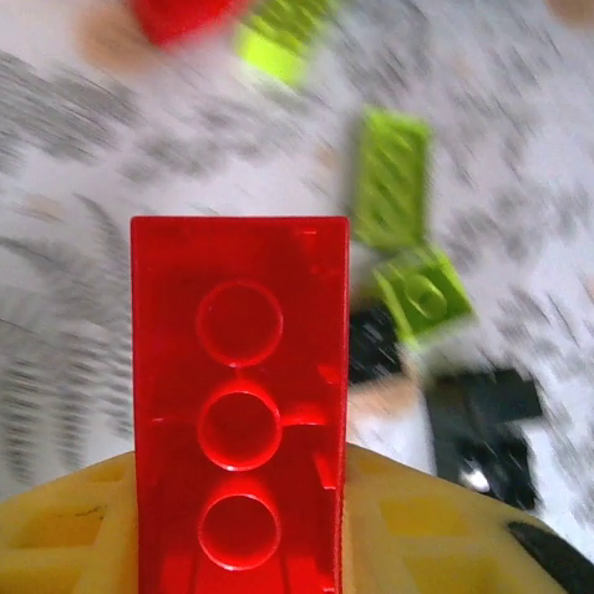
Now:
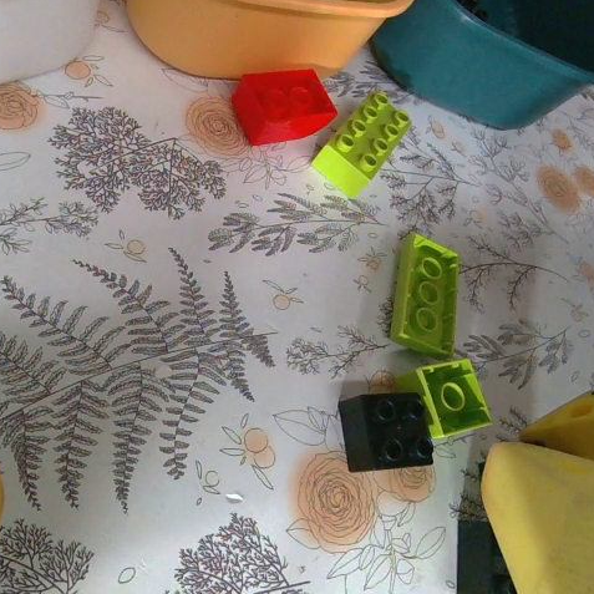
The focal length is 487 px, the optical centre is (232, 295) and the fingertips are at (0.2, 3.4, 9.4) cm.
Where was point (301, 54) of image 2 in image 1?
out of view
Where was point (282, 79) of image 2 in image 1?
out of view
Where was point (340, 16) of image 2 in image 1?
out of view
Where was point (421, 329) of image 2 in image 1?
[389, 225]
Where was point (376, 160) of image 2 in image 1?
[310, 33]
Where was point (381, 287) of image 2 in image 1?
[339, 183]
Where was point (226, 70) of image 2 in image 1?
out of view
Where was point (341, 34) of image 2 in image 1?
out of view
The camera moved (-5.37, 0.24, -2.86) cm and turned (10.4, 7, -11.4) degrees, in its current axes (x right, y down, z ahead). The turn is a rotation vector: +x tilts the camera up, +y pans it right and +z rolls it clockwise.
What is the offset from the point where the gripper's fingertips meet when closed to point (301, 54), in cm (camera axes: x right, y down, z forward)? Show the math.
Same point in image 1: out of view, so can't triangulate
Depth ≈ 26.1 cm
Right of the camera ≈ 3.8 cm
Down from the camera ≈ -13.1 cm
Offset = (right, down, depth) − fingertips = (3.8, -13.1, 26.1) − (0.2, 3.4, 9.4) = (3.6, -16.5, 16.7) cm
Between the fingers? no
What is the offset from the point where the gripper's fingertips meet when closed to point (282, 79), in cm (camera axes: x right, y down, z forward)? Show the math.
Same point in image 1: out of view, so can't triangulate
Depth ≈ 25.9 cm
Right of the camera = (x − centre x) × depth / focal length = (282 − 232) × 25.9 / 487 = 2.7 cm
Down from the camera = (y − centre y) × depth / focal length = (79 − 295) × 25.9 / 487 = -11.5 cm
Offset = (right, down, depth) − fingertips = (2.7, -11.5, 25.9) − (0.2, 3.4, 9.4) = (2.5, -14.9, 16.5) cm
Between the fingers? no
